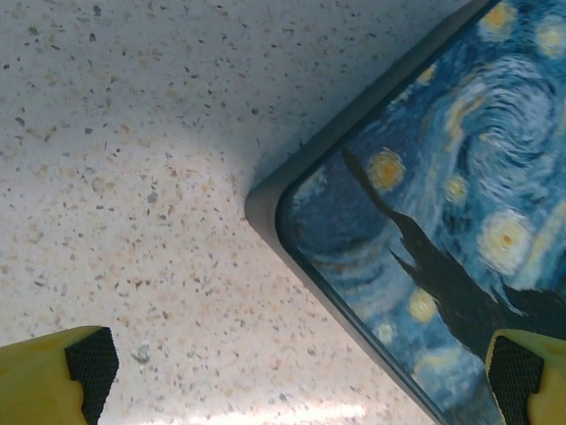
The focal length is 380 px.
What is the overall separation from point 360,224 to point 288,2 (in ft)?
0.422

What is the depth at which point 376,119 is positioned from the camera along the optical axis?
0.118m

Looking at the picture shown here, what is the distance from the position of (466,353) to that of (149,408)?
0.140 meters

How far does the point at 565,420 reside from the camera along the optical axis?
0.220 ft

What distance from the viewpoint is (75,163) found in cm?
16.5

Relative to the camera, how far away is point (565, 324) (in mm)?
143

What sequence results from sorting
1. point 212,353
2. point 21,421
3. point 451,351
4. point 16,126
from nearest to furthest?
point 21,421
point 451,351
point 16,126
point 212,353

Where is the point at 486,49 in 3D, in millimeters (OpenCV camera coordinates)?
(69, -56, 127)

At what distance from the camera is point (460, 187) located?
5.01 inches

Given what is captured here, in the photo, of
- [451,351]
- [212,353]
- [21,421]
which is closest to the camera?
[21,421]

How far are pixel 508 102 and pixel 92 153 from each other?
16.7 cm

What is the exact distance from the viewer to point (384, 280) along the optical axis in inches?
4.79

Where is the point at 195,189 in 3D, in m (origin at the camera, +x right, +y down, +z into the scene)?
(-0.040, -0.011, 0.179)

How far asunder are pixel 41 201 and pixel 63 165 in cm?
1.8

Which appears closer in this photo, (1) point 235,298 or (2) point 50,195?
(2) point 50,195

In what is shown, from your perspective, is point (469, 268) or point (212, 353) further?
point (212, 353)

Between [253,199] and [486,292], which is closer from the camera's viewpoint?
[486,292]

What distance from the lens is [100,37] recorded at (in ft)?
0.544

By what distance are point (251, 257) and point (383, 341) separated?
0.082 metres

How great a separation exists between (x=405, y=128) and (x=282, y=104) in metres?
0.082

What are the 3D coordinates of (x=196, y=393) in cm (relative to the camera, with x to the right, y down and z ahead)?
(-4.1, 8.6, 18.3)

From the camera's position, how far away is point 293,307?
0.635ft

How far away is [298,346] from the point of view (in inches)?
7.68
